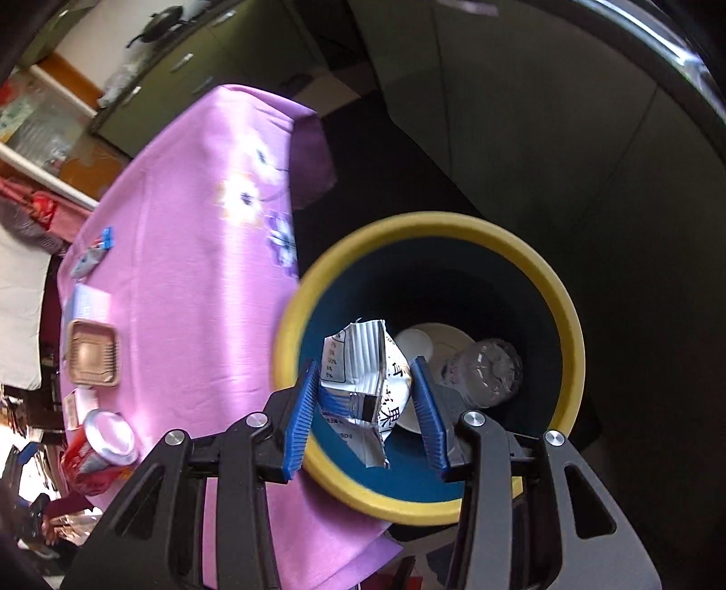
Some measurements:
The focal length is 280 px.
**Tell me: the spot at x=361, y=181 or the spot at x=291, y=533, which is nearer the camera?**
The spot at x=291, y=533.

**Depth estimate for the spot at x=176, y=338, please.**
19.5 cm.

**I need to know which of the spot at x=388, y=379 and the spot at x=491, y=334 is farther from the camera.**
The spot at x=491, y=334.

